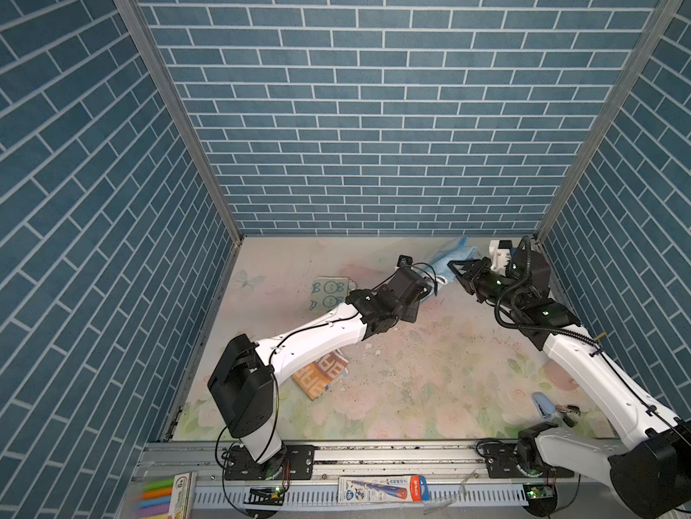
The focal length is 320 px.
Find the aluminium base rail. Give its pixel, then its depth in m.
(587, 482), 0.728 m
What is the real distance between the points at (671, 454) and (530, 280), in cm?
28.4
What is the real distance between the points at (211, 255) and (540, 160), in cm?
114.1
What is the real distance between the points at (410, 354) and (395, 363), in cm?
5.4
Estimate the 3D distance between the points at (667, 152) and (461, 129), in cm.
49.1
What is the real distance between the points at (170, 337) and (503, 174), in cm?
112.8
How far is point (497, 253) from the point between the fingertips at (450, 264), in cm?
10.9
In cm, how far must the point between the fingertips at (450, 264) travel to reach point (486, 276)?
11.3
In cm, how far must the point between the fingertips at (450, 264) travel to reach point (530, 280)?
22.4
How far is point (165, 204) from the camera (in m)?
0.853
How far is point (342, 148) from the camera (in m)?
0.989
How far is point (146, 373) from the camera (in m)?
0.771
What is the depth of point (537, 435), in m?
0.648
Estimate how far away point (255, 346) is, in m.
0.463
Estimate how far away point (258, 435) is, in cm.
55.2
